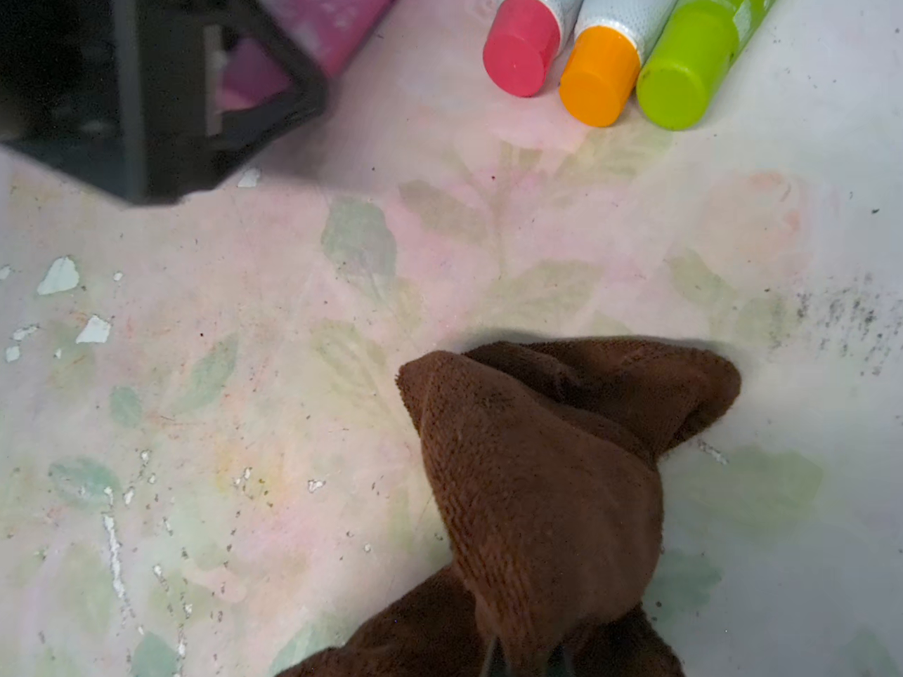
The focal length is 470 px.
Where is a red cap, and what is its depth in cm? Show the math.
Position in the image: (524, 32)
Edges: (489, 32), (553, 58)
Size in the image = √((553 - 489)² + (58 - 32)²) = 69 px
Physical size ≈ 2.7 cm
Depth = focal length · physical size / size in the image = 470 · 2.7 / 69 = 18.4 cm
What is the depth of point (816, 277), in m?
0.18
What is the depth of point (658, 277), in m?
0.19
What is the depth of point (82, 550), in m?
0.20
